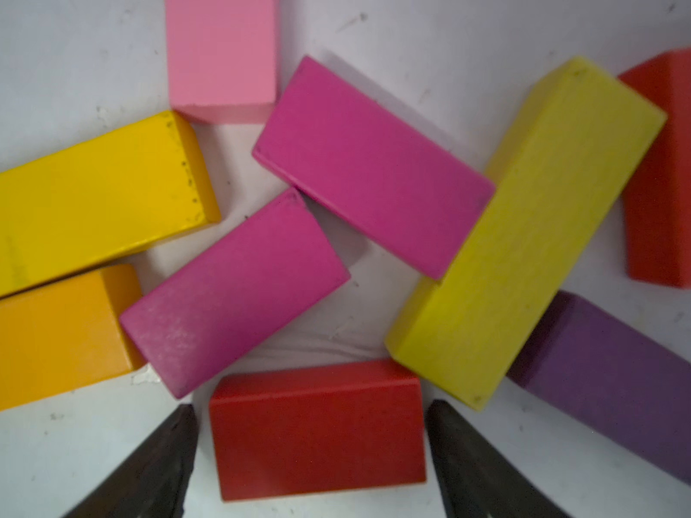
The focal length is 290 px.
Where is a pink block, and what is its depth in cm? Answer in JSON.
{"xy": [222, 58], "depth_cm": 7.6}
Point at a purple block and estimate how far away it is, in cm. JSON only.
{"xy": [626, 386], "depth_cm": 8.3}
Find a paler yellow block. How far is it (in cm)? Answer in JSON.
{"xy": [526, 233], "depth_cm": 8.0}
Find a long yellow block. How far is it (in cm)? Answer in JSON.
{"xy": [47, 210], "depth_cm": 8.1}
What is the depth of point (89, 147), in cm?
7.9
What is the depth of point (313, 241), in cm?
8.1
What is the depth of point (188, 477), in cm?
9.3
